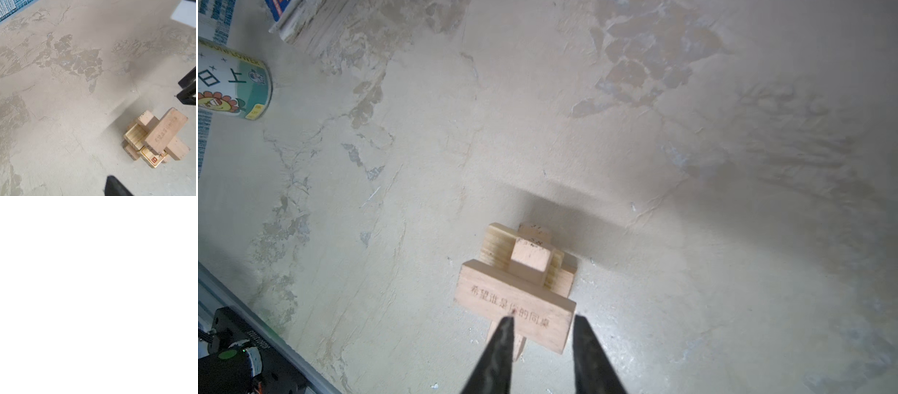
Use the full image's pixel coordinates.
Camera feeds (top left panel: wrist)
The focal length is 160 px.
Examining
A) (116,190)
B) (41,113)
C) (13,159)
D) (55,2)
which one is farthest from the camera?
(55,2)

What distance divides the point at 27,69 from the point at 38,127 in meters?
0.144

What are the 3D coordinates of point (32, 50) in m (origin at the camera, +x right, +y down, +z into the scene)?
(-0.175, -0.120, 0.400)

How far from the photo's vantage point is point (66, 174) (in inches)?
12.54

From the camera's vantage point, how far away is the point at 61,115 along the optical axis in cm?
35.4

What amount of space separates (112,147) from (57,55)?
23.5cm

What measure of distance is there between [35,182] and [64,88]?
19.1 cm

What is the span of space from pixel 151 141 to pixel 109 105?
0.113 metres

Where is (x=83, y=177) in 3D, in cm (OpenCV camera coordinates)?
(-3.0, 13.7, 32.3)

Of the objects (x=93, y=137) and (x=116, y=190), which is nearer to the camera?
(x=116, y=190)

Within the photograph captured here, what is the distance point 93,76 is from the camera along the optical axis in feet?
1.307

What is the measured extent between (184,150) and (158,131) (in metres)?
0.045

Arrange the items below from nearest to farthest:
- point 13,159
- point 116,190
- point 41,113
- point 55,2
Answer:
point 116,190
point 13,159
point 41,113
point 55,2

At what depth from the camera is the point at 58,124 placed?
346 millimetres

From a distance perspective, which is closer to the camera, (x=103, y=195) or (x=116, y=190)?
(x=116, y=190)

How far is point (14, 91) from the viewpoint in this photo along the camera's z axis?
354mm

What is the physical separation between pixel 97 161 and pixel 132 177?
0.204ft

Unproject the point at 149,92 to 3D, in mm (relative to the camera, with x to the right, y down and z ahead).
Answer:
(101, -15, 405)

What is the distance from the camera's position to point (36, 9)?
45.7 centimetres

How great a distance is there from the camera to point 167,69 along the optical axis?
43.2 centimetres

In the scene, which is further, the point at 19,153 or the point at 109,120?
the point at 109,120

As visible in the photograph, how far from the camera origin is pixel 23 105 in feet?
1.136

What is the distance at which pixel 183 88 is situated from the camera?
11.09 inches
